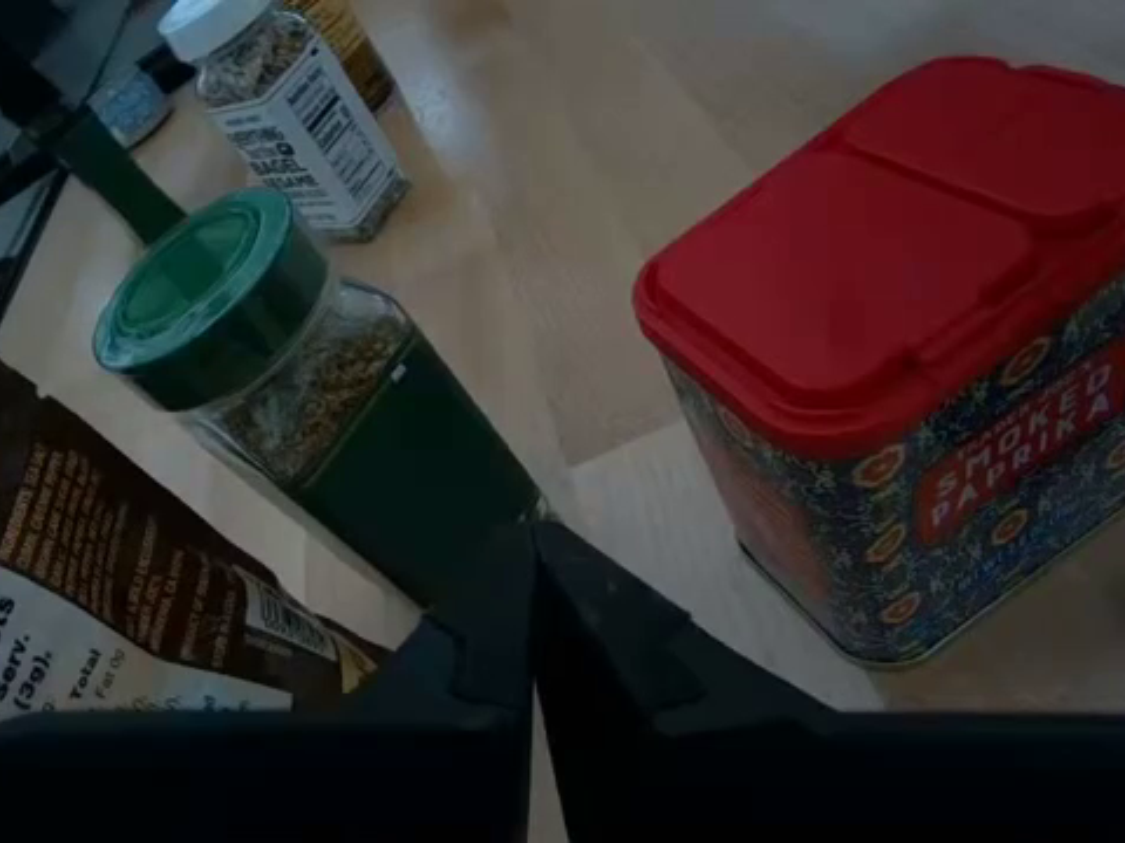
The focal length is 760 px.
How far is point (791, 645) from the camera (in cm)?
15.4
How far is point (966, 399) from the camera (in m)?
0.094
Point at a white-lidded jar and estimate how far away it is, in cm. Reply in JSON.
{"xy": [289, 108], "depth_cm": 28.9}
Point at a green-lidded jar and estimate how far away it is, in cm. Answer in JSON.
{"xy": [273, 350], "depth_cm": 12.9}
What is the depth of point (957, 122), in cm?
10.6
